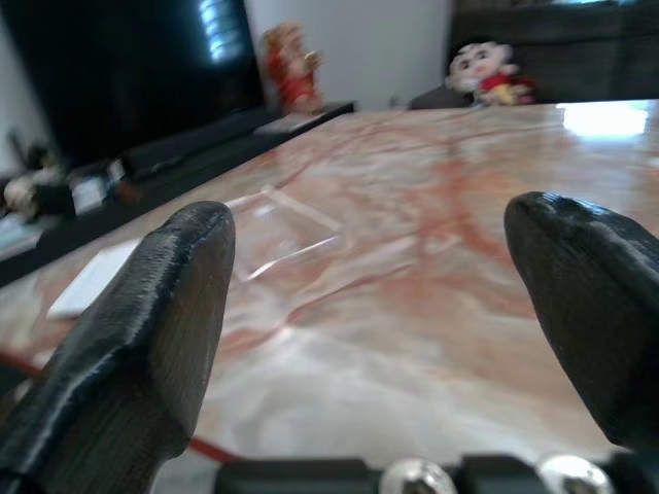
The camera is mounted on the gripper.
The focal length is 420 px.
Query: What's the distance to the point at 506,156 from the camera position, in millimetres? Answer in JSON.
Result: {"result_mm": 561}
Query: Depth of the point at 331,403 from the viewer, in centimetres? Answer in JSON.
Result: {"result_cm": 23.4}
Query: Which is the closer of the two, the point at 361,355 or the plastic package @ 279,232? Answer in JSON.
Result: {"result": "point at 361,355"}
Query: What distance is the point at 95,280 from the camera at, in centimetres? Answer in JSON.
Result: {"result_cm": 38.5}
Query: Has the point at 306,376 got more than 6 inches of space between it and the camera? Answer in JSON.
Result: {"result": true}
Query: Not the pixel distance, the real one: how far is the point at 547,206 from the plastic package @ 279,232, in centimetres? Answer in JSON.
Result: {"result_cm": 37.2}
